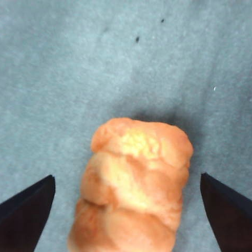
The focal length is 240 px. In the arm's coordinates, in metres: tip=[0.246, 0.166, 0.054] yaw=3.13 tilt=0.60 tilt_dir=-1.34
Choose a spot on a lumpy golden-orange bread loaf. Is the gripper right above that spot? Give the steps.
Lumpy golden-orange bread loaf: at (134, 186)
Going straight down, the gripper lands at: (129, 182)
Offset right in the image ≈ 0.004 m
Offset up in the image ≈ -0.002 m
Image right, in the arm's axes = (cos(yaw), sin(yaw)) = (cos(3.13), sin(3.13)) = (-1.000, 0.012)
Image up, in the arm's axes = (-sin(yaw), cos(yaw)) = (-0.012, -1.000)
Move = offset right × image right + offset up × image up = 0.004 × (-1.000, 0.012) + (-0.002) × (-0.012, -1.000) = (-0.004, 0.002) m
New position = tip + move = (0.246, 0.166) + (-0.004, 0.002) = (0.242, 0.168) m
Length of the move = √((-0.004)² + 0.002²) = 0.004 m
Lined up (within 0.02 m)? 0.004 < 0.02, so yes
